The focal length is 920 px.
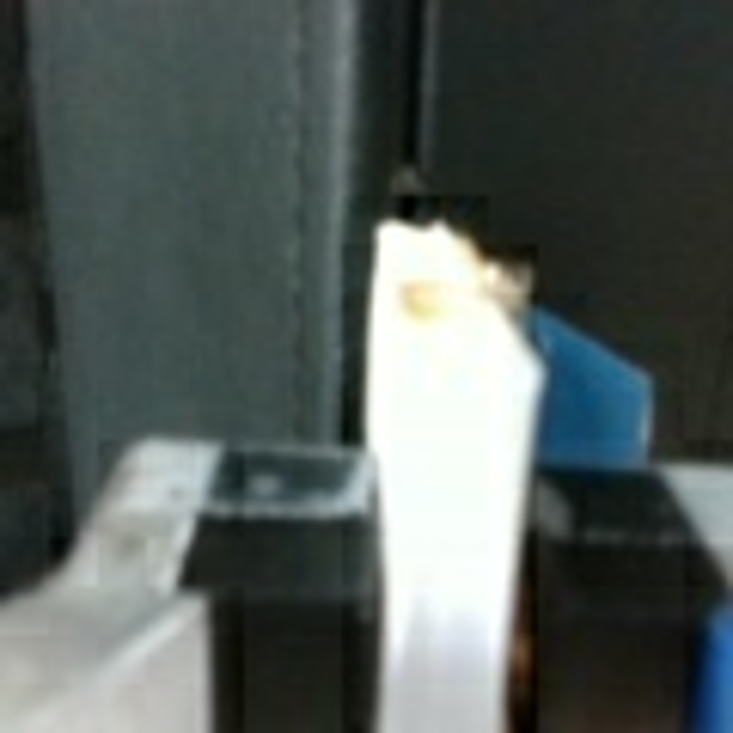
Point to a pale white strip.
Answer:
(448, 522)

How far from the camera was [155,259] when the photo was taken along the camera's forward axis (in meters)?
0.11

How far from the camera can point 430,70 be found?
0.06 m

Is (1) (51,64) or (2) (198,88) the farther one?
(1) (51,64)

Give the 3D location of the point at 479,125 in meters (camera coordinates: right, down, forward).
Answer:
(0.006, -0.020, 0.067)

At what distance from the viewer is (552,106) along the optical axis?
6.9 cm

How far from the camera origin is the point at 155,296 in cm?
11.4

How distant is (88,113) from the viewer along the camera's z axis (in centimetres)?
14.1

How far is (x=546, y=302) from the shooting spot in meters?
0.07

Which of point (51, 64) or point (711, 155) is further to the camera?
point (51, 64)

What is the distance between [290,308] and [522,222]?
1.9 centimetres

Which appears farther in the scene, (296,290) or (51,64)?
(51,64)

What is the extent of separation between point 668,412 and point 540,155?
0.093 feet

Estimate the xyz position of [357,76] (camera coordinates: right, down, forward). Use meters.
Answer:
(-0.003, -0.022, 0.063)

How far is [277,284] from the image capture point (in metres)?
0.07

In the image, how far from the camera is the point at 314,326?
0.07m
